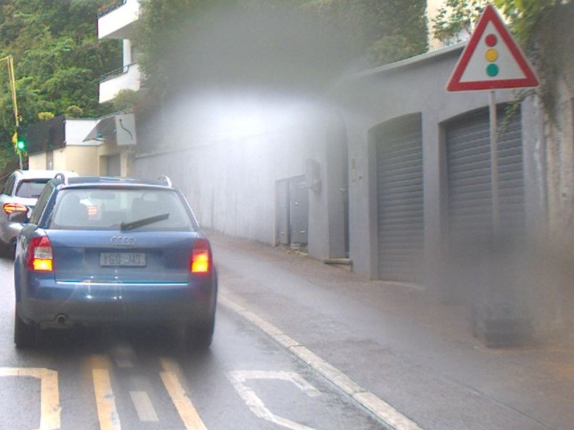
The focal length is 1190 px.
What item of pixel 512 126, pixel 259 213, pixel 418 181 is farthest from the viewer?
pixel 259 213

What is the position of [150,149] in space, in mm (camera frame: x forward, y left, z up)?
(35964, 4131, 1878)

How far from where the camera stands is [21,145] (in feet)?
158

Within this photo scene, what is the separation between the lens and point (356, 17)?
2034cm

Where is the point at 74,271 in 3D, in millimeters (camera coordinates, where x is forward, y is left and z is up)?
(9373, 1687, -433)

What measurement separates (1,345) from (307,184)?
10.5 m

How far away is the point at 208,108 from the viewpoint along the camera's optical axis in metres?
31.9

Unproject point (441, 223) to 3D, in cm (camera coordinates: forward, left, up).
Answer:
(1402, -175, -9)

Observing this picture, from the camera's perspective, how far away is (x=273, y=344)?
10.8 meters

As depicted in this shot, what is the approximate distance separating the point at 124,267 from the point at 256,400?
1.84 m

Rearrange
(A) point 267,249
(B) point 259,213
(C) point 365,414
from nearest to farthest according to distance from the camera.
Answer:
1. (C) point 365,414
2. (A) point 267,249
3. (B) point 259,213

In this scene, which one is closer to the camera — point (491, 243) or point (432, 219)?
point (491, 243)

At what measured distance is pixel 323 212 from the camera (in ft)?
62.2

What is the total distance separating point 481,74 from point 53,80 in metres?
47.9

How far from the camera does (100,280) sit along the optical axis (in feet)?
30.5

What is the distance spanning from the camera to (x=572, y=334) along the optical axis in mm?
10658

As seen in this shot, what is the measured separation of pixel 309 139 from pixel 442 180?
255 inches

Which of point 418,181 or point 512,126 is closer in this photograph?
point 512,126

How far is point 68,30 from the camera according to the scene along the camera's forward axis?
60357 mm

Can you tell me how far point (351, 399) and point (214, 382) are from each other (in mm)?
1165

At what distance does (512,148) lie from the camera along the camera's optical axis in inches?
492

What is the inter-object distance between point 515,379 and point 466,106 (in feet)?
16.5

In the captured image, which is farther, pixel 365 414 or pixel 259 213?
pixel 259 213
